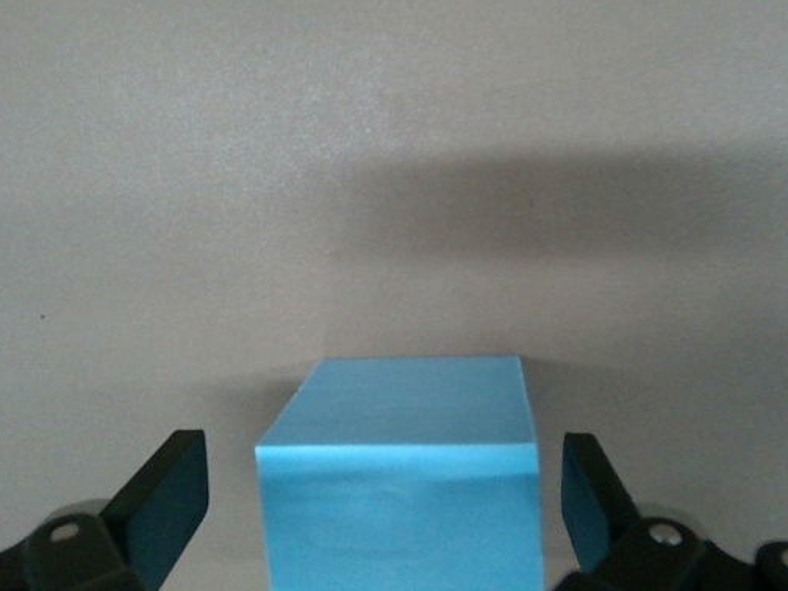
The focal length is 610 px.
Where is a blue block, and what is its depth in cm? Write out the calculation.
Position in the image: (397, 463)
Edge pixels: (260, 488), (539, 483)
Size in pixels = √((539 - 260)² + (488 - 483)²) = 279 px
Real size ≈ 5.6 cm
Distance = focal length · real size / size in pixels = 610 · 5.6 / 279 = 12.2 cm
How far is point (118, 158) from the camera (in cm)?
18.5
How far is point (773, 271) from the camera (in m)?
0.173
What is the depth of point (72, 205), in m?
0.188
